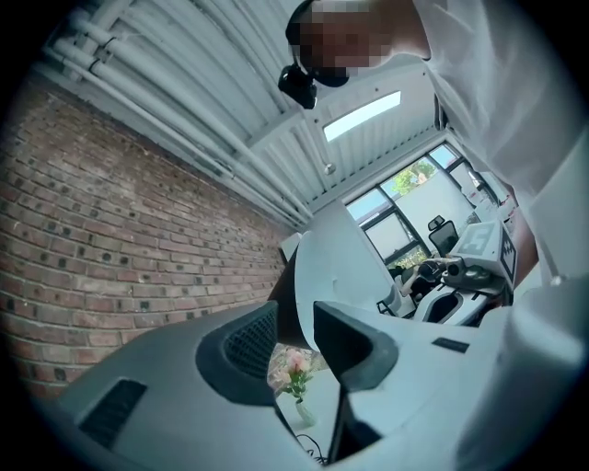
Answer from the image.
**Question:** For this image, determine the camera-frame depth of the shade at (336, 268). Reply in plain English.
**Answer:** I'd say 2.51 m.

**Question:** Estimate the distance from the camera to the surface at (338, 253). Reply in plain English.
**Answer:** It's about 2.58 m away.

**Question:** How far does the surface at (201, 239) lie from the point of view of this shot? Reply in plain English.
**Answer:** Looks like 0.79 m.

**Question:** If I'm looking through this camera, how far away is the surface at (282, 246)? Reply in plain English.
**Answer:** About 1.71 m from the camera.

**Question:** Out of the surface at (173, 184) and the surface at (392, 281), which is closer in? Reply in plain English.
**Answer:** The surface at (173, 184) is nearer the lens.

